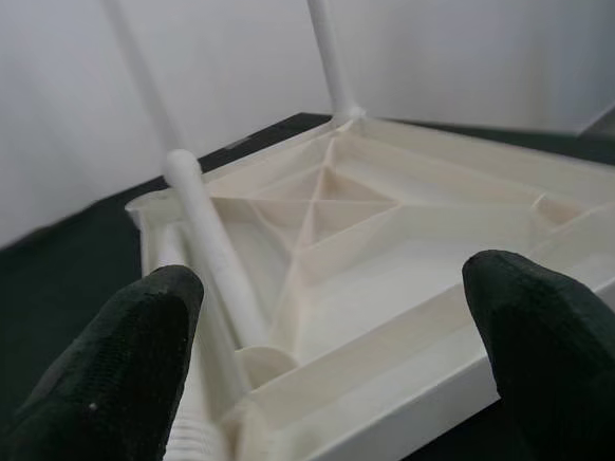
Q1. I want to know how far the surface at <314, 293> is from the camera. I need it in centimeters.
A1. It's about 28.1 cm away.

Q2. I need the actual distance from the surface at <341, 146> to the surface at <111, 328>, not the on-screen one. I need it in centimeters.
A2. Around 48.4 cm.

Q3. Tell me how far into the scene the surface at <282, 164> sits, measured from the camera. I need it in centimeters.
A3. Roughly 51.9 cm from the viewpoint.

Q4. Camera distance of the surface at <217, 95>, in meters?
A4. Roughly 0.833 m from the viewpoint.

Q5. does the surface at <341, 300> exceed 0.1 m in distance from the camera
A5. yes

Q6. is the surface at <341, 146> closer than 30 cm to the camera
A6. no

